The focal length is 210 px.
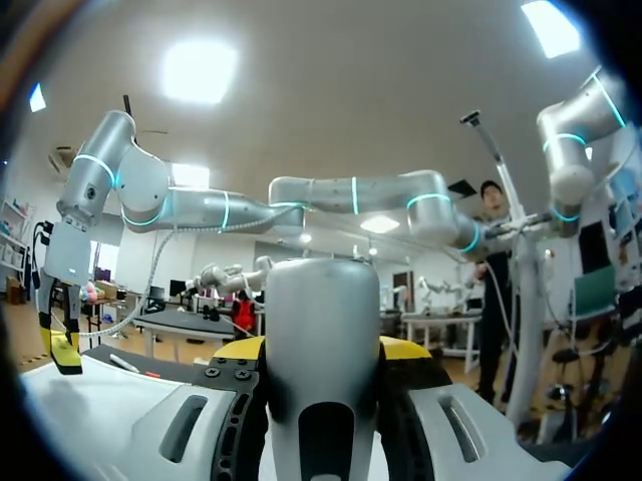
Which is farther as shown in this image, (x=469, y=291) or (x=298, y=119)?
(x=469, y=291)

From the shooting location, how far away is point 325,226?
448.1 centimetres

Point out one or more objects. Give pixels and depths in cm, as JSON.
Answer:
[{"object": "probe", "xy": [321, 362], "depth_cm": 7.3}]

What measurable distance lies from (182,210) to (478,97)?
2.348 metres

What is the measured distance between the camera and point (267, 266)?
1374mm

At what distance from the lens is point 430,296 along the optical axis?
3.331 meters

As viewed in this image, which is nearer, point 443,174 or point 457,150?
point 457,150

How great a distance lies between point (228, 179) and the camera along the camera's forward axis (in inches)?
111.13

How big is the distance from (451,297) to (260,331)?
12.302ft

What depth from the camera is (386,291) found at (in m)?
5.218

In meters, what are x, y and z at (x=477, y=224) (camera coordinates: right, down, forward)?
(0.512, -0.077, 0.581)

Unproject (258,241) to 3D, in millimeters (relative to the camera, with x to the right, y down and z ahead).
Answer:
(-1560, -158, 4729)

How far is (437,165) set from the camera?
2.349 metres

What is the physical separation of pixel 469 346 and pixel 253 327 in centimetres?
375.1

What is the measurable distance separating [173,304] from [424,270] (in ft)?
19.108

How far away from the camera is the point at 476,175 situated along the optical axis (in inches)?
93.47

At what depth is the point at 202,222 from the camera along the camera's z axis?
0.395 meters

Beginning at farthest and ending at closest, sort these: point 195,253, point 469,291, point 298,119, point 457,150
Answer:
point 195,253 > point 469,291 > point 457,150 > point 298,119
